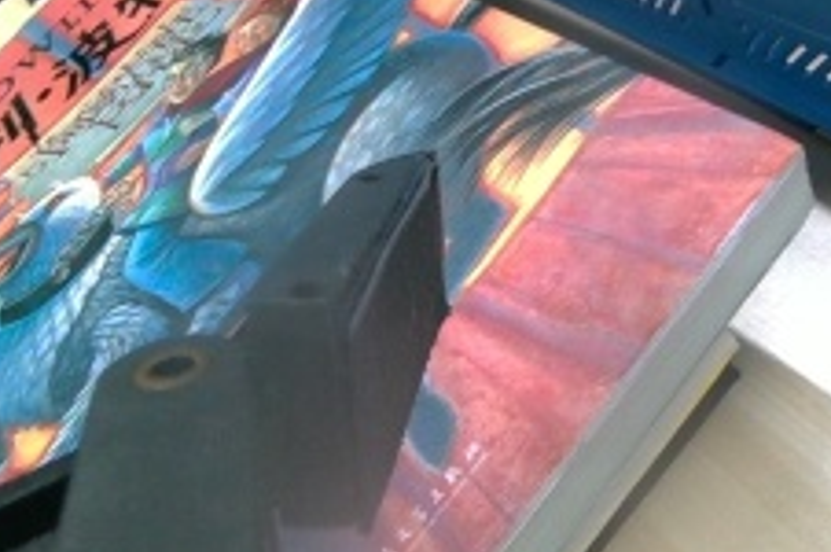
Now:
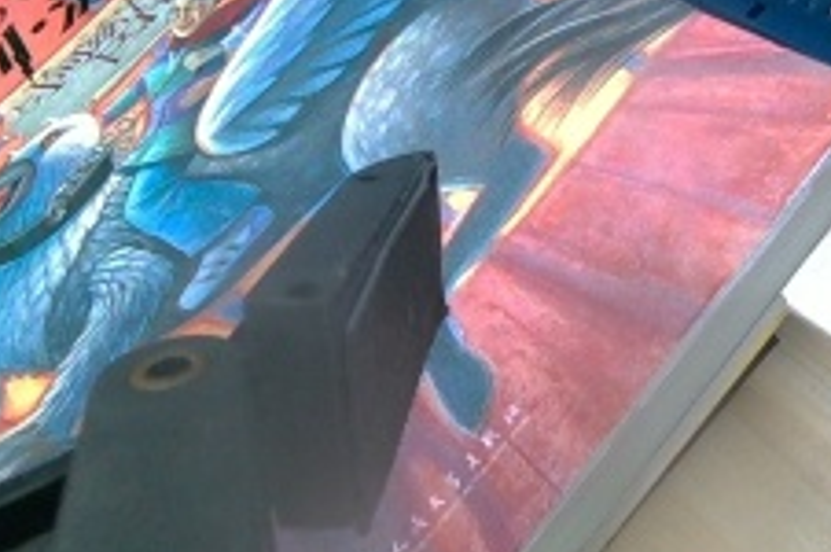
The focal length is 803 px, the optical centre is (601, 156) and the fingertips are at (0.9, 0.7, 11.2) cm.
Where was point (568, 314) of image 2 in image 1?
[523, 358]
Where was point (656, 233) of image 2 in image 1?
[602, 281]
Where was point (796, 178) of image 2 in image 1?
[725, 228]
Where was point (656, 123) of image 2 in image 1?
[603, 179]
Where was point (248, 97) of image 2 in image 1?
[237, 159]
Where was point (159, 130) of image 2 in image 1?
[156, 193]
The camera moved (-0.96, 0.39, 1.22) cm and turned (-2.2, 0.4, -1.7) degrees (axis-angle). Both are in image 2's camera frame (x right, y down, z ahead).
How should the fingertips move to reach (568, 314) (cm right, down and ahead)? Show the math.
In image 1: (523, 358)
Lens distortion: small
Corrected for the turn = (523, 358) rotated by (2.2, -0.4, 1.7) degrees = (513, 323)
Parallax in x = 513 − 568 = -55 px
Pixels from centre = 513 − 601 = -88 px
Depth = (focal length × move right − pixels from centre × move ahead) ÷ parallax = (803 × (-0.96) − (-88) × 1.22) ÷ (-55) = (-770.88 − (-107.36)) ÷ (-55) = -663.52 ÷ (-55) = 12.1 cm
Right of the camera = (x − centre x) × depth ÷ focal length = (568 − 601) × 12.1 ÷ 803 = -0.5 cm
Down from the camera = (y − centre y) × depth ÷ focal length = (314 − 156) × 12.1 ÷ 803 = 2.4 cm
Offset = (right, down, depth) − fingertips = (-0.5, 2.4, 12.1) − (0.9, 0.7, 11.2) = (-1.4, 1.7, 0.9) cm
Between the fingers? no
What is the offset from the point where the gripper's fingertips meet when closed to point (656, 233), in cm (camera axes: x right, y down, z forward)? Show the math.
In image 1: (602, 281)
Lens distortion: small
Corrected for the turn = (602, 281) rotated by (2.2, -0.4, 1.7) degrees = (593, 249)
Parallax in x = 593 − 656 = -63 px
Pixels from centre = 593 − 601 = -8 px
Depth = (focal length × move right − pixels from centre × move ahead) ÷ parallax = (803 × (-0.96) − (-8) × 1.22) ÷ (-63) = (-770.88 − (-9.76)) ÷ (-63) = -761.12 ÷ (-63) = 12.1 cm
Right of the camera = (x − centre x) × depth ÷ focal length = (656 − 601) × 12.1 ÷ 803 = 0.8 cm
Down from the camera = (y − centre y) × depth ÷ focal length = (233 − 156) × 12.1 ÷ 803 = 1.2 cm
Offset = (right, down, depth) − fingertips = (0.8, 1.2, 12.1) − (0.9, 0.7, 11.2) = (-0.1, 0.5, 0.9) cm
Between the fingers? maybe
